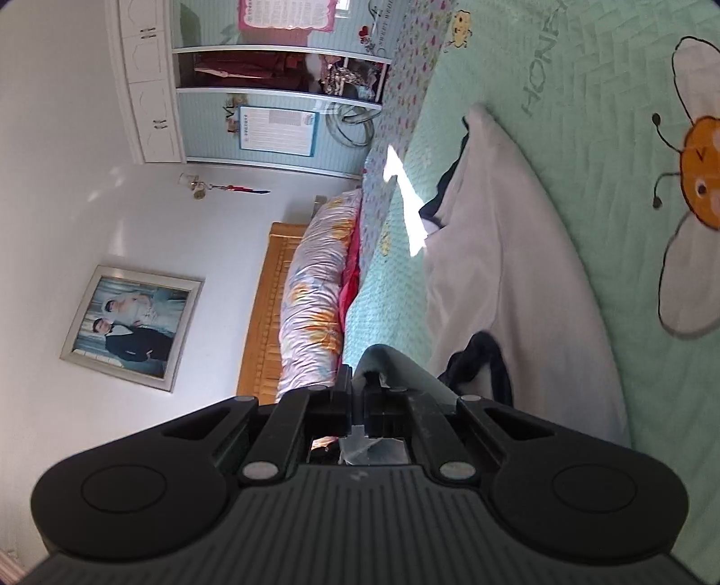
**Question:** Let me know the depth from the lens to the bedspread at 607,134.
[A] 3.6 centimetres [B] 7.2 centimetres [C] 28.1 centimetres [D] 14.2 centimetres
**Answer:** D

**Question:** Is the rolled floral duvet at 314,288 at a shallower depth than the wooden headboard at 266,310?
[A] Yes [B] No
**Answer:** A

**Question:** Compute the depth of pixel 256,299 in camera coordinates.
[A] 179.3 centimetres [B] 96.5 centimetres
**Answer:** A

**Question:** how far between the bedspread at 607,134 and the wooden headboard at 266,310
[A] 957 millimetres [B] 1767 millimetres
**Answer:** B

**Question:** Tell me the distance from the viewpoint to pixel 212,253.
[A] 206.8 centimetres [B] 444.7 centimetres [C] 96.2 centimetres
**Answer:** A

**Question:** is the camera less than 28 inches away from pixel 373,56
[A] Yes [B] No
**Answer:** B

